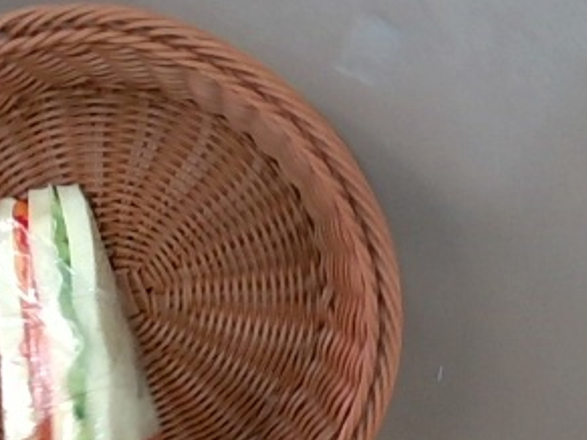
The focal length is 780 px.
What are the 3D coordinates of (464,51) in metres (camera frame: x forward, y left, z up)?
(0.391, -0.082, 0.081)

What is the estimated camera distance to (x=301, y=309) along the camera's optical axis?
411 mm

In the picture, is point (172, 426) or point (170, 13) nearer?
point (170, 13)

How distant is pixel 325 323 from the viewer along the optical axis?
0.41 m

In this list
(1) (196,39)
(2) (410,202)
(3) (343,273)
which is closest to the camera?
(1) (196,39)

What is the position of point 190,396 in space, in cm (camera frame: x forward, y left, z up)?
(42.5, 5.7, -9.8)

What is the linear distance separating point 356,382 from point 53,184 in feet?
0.60

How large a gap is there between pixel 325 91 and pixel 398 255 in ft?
0.31

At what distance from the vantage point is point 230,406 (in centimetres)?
42.7

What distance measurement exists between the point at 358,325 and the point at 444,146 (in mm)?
101

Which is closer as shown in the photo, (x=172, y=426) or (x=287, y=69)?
(x=287, y=69)

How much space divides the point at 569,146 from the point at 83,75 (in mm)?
242

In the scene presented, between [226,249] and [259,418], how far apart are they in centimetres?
9.9

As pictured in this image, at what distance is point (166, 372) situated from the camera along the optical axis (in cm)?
42.2

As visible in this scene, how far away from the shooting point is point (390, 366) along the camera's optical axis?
1.217 feet

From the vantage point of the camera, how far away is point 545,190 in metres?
0.41

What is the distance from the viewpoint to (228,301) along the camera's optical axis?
0.41 m

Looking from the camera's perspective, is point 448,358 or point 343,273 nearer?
point 343,273

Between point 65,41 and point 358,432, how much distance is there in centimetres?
22.8

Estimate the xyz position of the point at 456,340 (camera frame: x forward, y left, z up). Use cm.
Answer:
(42.7, -8.8, -6.5)

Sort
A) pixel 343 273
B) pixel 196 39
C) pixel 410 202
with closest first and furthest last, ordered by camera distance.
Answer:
pixel 196 39, pixel 343 273, pixel 410 202

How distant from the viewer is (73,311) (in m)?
0.35

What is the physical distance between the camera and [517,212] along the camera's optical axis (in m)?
0.41
